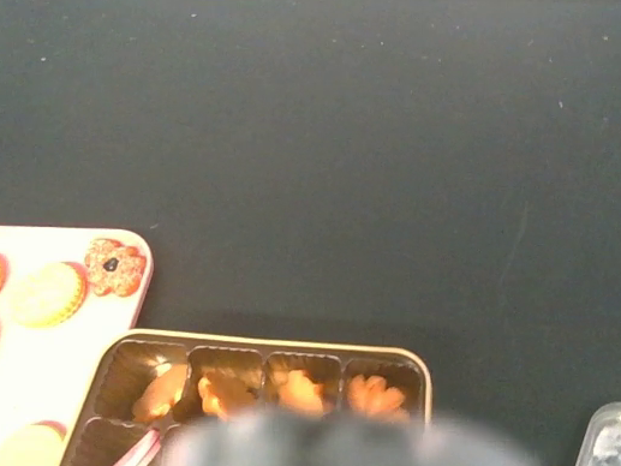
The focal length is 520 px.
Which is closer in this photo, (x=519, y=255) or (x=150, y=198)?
(x=519, y=255)

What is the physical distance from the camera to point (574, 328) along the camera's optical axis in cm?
31.8

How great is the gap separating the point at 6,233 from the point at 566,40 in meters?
0.51

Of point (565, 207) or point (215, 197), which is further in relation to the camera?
point (215, 197)

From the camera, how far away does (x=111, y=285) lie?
1.222ft

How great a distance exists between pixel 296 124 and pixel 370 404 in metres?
0.26

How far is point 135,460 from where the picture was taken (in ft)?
0.84

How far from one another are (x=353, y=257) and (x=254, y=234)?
3.05 inches

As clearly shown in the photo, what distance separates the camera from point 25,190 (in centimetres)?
45.0

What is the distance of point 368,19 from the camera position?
525mm

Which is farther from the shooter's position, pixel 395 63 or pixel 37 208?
pixel 395 63

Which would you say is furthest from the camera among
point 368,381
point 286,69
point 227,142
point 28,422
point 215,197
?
point 286,69

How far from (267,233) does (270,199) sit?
0.103 ft

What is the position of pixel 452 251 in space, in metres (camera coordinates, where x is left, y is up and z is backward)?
(-0.102, -0.013, -0.362)

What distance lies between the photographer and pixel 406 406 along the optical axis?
0.885 feet

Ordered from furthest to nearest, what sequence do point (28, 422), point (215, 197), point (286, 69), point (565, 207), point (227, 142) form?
point (286, 69)
point (227, 142)
point (215, 197)
point (565, 207)
point (28, 422)

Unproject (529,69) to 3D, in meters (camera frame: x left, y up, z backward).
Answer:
(-0.202, 0.152, -0.457)

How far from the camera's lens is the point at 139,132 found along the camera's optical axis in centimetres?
47.3

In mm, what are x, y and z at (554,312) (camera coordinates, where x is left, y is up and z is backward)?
(-161, -53, -326)

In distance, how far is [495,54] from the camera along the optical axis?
18.64 inches

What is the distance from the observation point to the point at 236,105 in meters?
0.48

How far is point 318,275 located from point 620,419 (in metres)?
0.21

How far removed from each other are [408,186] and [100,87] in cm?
31.3
